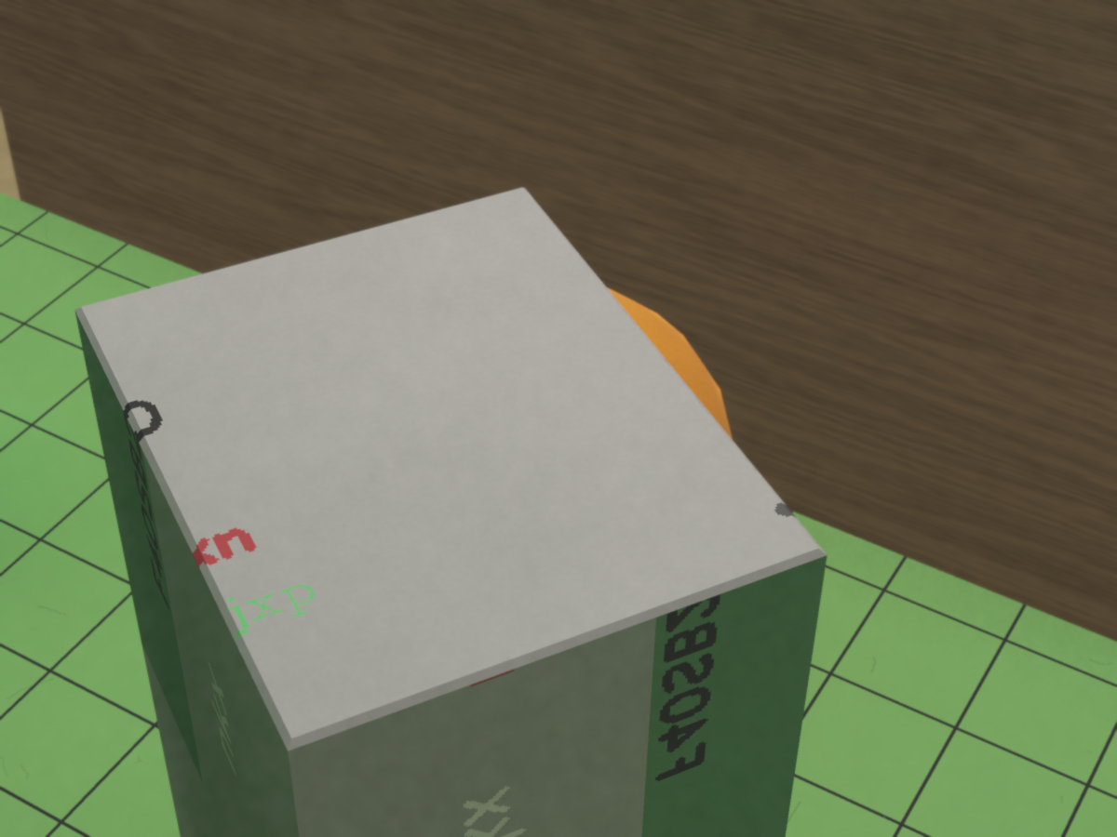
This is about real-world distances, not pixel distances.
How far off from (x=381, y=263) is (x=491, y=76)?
0.323 meters

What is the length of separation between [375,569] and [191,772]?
87 millimetres

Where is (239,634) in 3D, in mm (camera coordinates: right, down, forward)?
(-36, 24, 217)

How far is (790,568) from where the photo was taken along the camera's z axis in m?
0.227

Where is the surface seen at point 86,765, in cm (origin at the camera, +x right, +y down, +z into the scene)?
(-9.2, 6.8, 37.5)

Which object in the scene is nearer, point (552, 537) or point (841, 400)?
point (552, 537)

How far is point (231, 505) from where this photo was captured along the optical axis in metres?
0.232

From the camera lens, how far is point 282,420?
0.244 meters

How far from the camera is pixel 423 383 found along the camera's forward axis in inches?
9.83

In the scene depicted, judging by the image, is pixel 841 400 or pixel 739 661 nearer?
pixel 739 661

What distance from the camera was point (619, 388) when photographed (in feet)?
0.818

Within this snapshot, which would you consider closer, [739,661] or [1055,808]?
[739,661]

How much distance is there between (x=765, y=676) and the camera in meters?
0.238

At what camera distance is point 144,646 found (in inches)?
11.97

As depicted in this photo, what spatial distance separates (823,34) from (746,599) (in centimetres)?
31.4

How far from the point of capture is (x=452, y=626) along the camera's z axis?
0.218m

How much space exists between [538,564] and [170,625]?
0.218ft

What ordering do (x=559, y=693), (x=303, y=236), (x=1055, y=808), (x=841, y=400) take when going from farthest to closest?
(x=303, y=236)
(x=841, y=400)
(x=1055, y=808)
(x=559, y=693)

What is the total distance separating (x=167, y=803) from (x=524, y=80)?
0.279 m

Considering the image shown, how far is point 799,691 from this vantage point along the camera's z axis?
244 mm

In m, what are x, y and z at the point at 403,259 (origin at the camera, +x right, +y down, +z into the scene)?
(-0.022, -0.022, 0.270)

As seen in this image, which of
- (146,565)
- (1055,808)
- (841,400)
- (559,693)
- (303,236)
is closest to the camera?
(559,693)

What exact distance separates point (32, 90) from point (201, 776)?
0.474 metres
